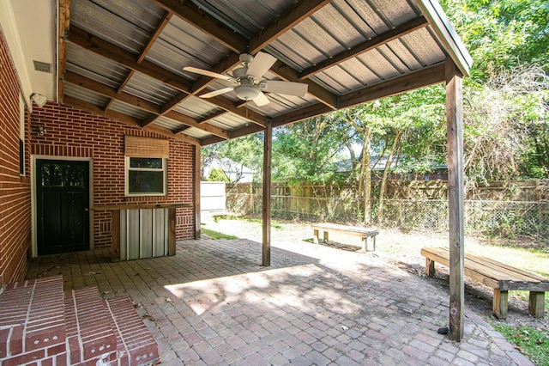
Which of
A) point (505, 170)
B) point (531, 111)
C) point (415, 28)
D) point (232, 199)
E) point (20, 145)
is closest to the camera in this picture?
point (415, 28)

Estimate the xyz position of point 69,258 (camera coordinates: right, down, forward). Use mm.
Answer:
(-4032, 1473, 5391)

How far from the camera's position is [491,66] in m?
7.01

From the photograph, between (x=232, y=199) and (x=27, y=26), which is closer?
(x=27, y=26)

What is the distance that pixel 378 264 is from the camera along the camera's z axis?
17.2 feet

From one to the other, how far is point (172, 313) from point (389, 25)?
12.0 ft

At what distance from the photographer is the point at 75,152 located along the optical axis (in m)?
5.84

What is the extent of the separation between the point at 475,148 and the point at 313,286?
19.5 ft

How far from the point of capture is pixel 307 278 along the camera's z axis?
14.3ft

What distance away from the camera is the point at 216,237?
25.5ft

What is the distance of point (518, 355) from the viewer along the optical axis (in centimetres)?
240

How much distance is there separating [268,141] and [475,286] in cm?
400

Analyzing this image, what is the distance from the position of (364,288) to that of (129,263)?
417 cm

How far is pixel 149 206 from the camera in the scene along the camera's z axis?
5492 mm

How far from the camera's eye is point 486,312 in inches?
128

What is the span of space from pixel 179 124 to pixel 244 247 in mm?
3251

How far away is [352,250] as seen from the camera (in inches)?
253

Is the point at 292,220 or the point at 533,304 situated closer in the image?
the point at 533,304

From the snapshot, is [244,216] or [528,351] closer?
[528,351]

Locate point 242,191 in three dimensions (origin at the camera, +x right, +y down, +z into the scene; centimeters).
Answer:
(-163, 41, 1389)

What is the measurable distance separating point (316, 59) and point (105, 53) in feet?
8.01

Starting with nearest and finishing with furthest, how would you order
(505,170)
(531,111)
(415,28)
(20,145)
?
(415,28) → (20,145) → (531,111) → (505,170)

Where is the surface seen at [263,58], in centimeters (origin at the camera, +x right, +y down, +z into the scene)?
(-10, -112, 249)
